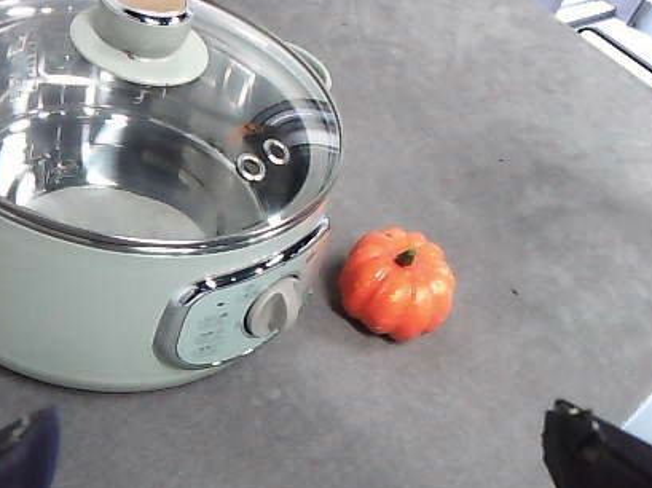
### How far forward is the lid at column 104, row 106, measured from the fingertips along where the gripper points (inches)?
13.7 in

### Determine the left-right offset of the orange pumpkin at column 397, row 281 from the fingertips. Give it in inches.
2.5 in right

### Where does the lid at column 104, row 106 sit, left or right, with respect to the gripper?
Left

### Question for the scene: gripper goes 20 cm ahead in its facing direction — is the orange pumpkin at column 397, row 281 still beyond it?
Yes

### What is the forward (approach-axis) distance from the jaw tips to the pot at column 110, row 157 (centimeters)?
38.0 cm

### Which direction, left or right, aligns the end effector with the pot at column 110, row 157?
Left

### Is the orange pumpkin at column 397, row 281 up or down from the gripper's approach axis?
Down

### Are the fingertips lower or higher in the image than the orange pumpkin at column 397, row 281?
Lower

